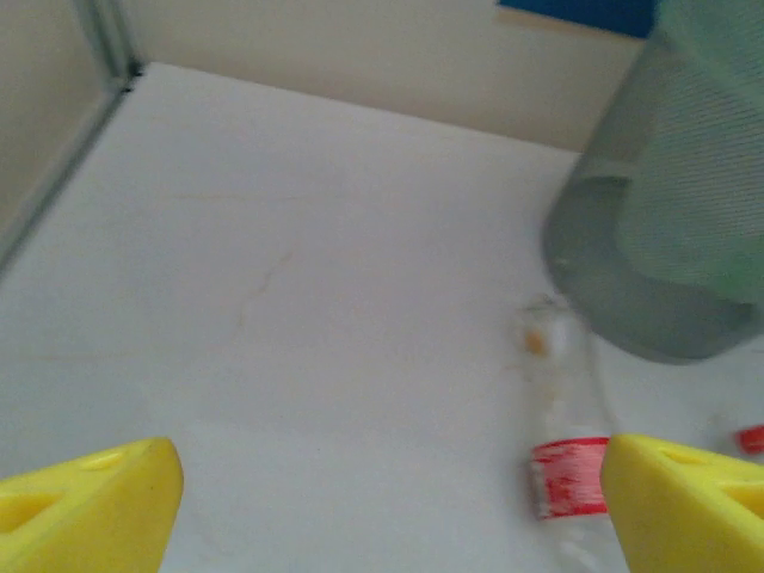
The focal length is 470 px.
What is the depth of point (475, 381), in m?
0.379
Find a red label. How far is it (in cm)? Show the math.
Pixel: (566, 466)
Opposite edges: (568, 440), (575, 515)
Size in the image = √((575 - 568)² + (515 - 440)²) = 75 px
True size ≈ 4.5 cm
Depth = focal length × true size / size in the image = 470 × 4.5 / 75 = 28.2 cm
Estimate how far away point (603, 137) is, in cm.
40.6
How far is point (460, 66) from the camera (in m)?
0.505
